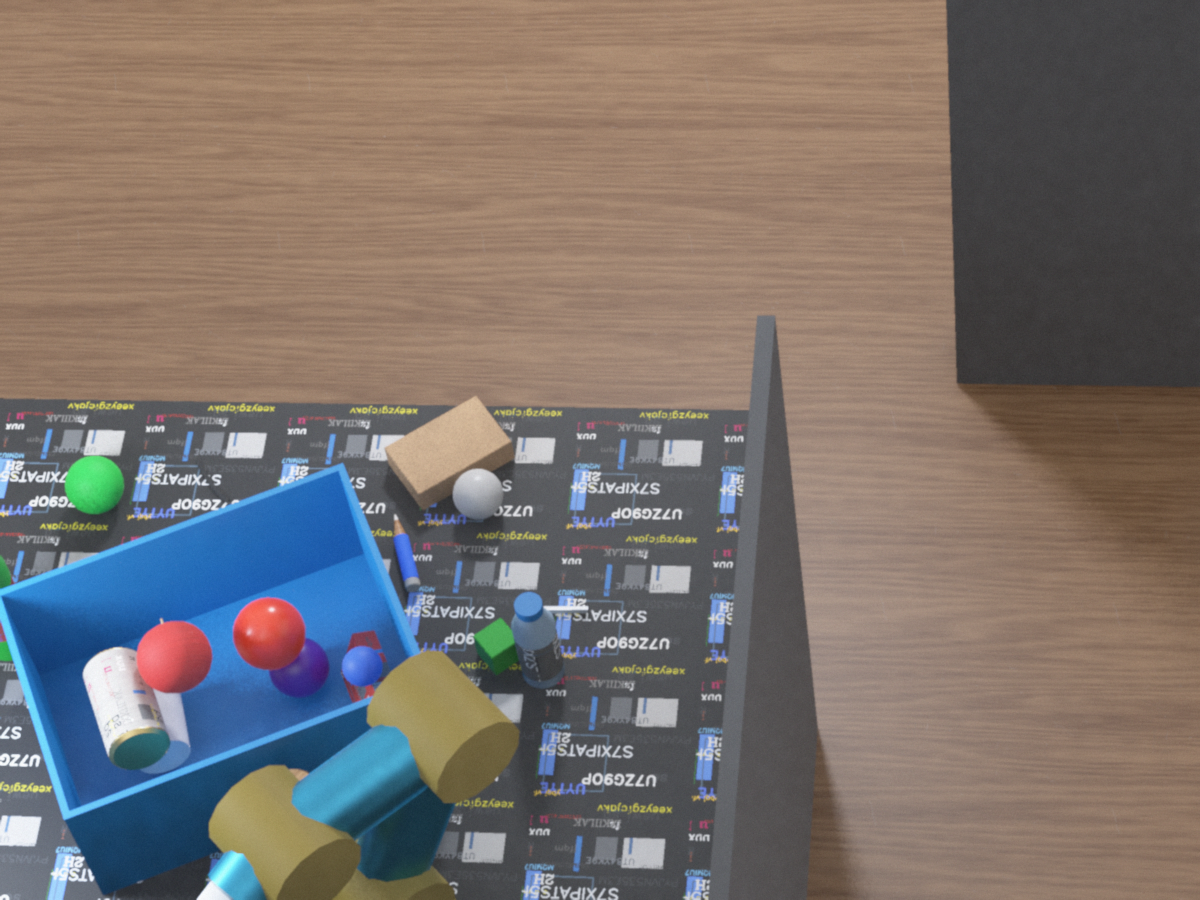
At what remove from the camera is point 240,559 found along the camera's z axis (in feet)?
11.62

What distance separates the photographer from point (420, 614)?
3.57m

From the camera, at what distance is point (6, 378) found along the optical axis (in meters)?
4.77

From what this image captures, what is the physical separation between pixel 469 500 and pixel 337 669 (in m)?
0.24

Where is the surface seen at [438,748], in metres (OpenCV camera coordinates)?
(-0.154, 0.285, 3.063)

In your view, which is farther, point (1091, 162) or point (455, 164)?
point (455, 164)

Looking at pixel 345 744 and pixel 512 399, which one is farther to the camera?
pixel 512 399

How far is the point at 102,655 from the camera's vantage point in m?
3.40

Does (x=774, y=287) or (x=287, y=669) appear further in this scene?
(x=774, y=287)

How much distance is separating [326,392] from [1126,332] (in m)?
1.16

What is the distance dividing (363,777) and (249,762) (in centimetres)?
26.4

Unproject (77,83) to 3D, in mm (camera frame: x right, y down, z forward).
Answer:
(-830, -582, 5099)

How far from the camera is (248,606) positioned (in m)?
3.44

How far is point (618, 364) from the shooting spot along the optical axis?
4667 mm

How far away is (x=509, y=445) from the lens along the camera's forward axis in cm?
365.1

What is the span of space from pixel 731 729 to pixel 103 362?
5.907 feet

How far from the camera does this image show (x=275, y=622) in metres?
3.41
